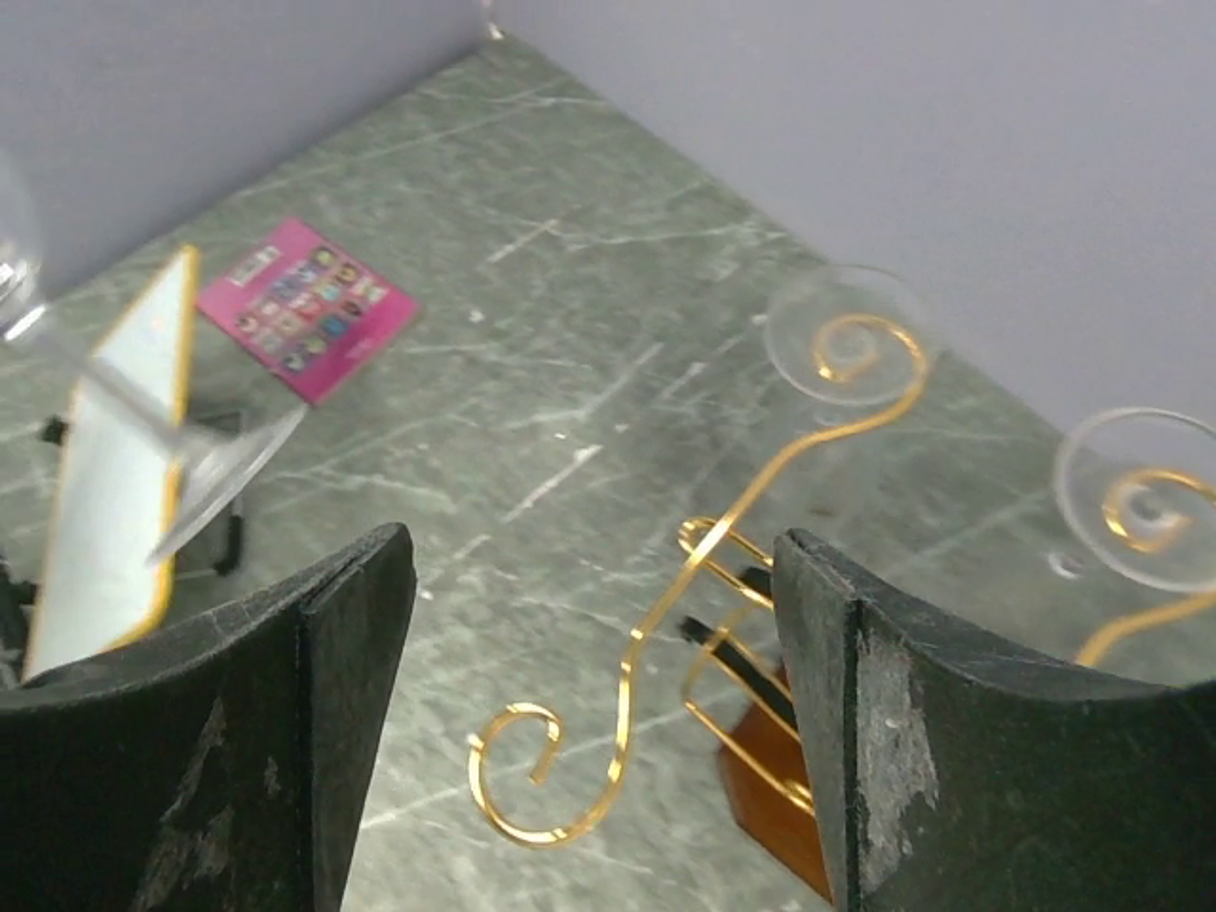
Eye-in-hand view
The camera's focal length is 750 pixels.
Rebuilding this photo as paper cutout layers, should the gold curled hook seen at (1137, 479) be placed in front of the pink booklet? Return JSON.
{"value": "yes"}
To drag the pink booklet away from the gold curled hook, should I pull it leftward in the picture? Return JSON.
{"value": "yes"}
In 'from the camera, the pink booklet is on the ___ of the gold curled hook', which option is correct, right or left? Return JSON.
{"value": "left"}
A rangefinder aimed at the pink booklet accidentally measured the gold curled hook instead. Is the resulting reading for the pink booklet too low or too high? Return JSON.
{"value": "too low"}
